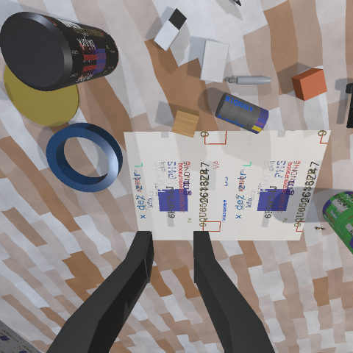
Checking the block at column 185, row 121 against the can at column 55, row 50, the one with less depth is the can.
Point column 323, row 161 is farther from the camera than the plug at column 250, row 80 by 5.4 cm.
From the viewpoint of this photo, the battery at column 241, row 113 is 28.5 cm away.
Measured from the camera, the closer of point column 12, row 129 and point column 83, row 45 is point column 83, row 45.
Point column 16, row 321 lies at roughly 59.5 cm from the camera.
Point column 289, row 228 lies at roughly 40.7 cm from the camera.
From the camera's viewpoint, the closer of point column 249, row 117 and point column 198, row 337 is point column 249, row 117.
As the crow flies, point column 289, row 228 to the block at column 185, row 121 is 27.6 cm.
